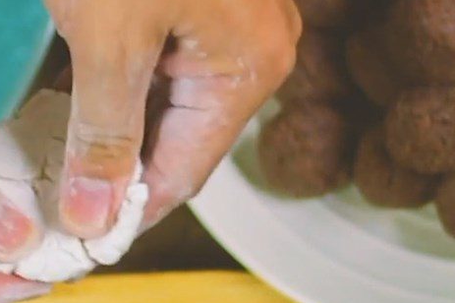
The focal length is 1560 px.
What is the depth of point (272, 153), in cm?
52.3
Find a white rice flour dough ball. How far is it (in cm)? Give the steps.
Pixel: (38, 192)
Endpoints: (15, 119), (89, 271)
Size in pixels = √((89 - 15)² + (271 - 119)²) = 169 px
Real size ≈ 4.9 cm
Depth = focal length × real size / size in pixels = 1560 × 4.9 / 169 = 45.2 cm
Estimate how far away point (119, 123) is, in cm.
40.4
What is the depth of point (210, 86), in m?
0.432
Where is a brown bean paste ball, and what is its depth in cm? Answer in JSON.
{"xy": [441, 30], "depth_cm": 48.7}
